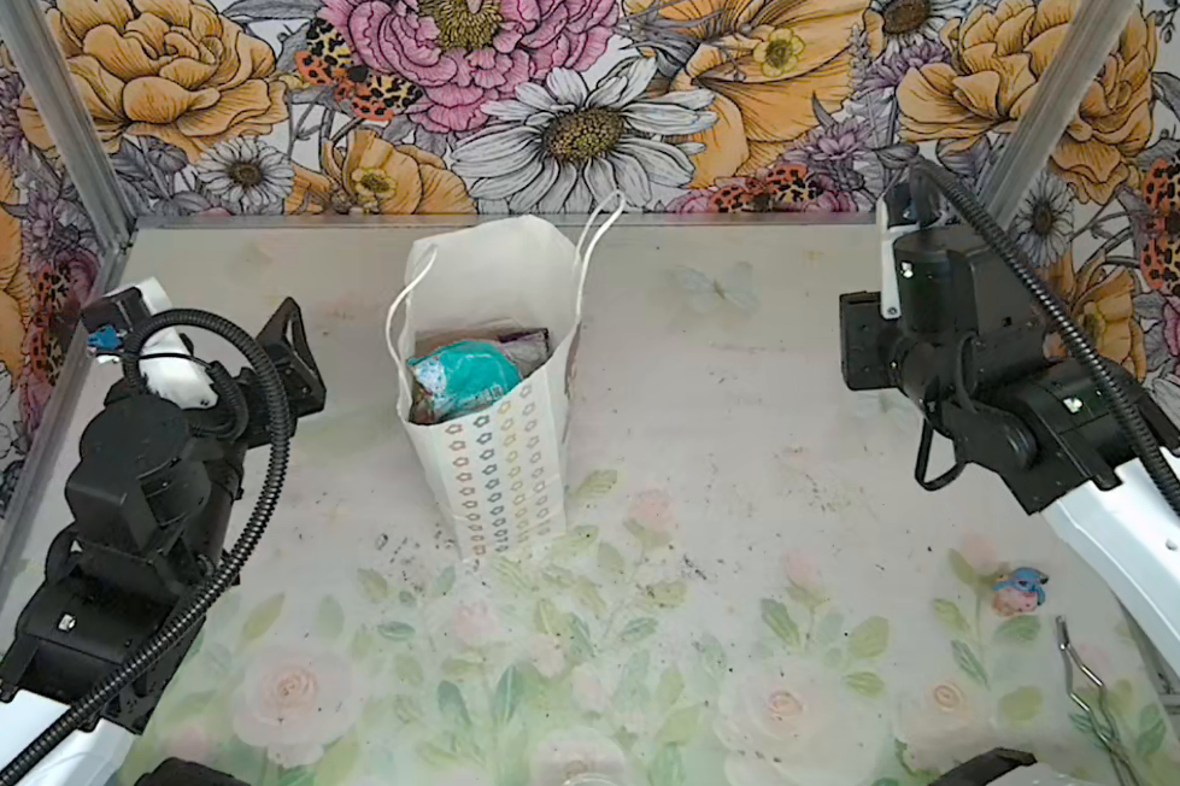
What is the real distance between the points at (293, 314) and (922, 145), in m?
0.89
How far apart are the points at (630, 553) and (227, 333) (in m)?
0.56
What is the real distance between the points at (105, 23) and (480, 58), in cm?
42.9
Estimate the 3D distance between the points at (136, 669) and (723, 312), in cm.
84.0
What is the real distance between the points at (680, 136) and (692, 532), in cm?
50.7
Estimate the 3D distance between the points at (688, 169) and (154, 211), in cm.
73.4
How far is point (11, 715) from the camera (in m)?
0.47
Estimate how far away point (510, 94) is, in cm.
112.3
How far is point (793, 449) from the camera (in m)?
1.01
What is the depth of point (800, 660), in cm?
87.2
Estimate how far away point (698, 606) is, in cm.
90.7
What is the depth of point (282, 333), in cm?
62.7
